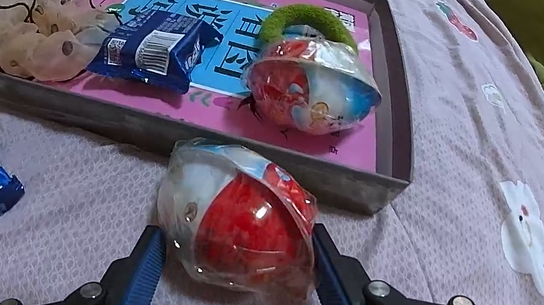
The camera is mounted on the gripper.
What gripper opening do I need for the toy egg at (x=235, y=219)?
Edge to edge, the toy egg at (x=235, y=219) spans 5.5 centimetres.
The toy egg at (x=235, y=219) or the blue snack packet at (x=156, y=47), farther from camera?
Of the two, the toy egg at (x=235, y=219) and the blue snack packet at (x=156, y=47), the farther is the blue snack packet.
How far off is the blue snack packet at (x=156, y=47) from the toy egg at (x=235, y=219)?
The 3D distance between the toy egg at (x=235, y=219) and the blue snack packet at (x=156, y=47) comes to 11.7 centimetres.
